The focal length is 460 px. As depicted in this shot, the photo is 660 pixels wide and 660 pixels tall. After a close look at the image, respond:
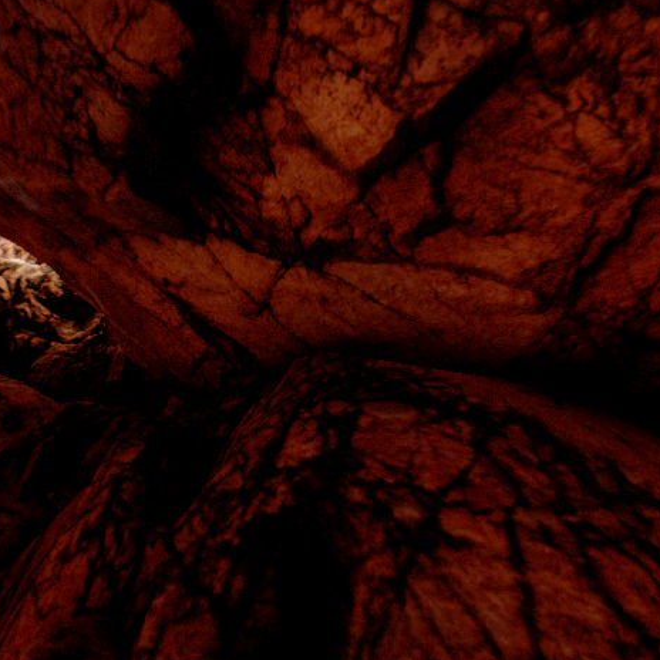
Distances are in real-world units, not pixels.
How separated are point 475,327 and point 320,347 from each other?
2.72 m

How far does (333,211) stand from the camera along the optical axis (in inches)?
240

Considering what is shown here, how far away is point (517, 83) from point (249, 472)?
4.81 meters

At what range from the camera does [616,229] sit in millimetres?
5195

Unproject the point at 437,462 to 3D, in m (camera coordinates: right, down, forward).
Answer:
(0.99, 1.24, 4.54)

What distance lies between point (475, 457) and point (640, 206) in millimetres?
3078

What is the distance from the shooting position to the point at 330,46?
15.2ft

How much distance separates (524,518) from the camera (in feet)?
13.2

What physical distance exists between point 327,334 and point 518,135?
13.3ft

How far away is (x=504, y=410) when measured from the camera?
505 cm

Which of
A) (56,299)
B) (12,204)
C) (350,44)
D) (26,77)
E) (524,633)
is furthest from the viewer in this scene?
(56,299)

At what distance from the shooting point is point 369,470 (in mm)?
4524

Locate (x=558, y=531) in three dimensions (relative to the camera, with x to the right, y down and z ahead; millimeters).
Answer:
(1771, 1571, 3918)

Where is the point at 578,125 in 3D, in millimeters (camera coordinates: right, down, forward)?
(2385, -1996, 4587)

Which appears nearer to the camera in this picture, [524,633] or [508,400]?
[524,633]

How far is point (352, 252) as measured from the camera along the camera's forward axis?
21.4 ft

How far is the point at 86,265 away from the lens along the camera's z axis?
9612 millimetres

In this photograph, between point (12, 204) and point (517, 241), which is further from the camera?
point (12, 204)

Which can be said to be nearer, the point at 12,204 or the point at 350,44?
the point at 350,44

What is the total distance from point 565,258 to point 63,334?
39.2 m

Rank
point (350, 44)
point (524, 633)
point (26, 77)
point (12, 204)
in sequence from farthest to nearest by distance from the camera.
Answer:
point (12, 204)
point (26, 77)
point (350, 44)
point (524, 633)

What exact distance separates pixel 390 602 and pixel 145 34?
611 centimetres

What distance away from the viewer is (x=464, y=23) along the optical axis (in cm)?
427
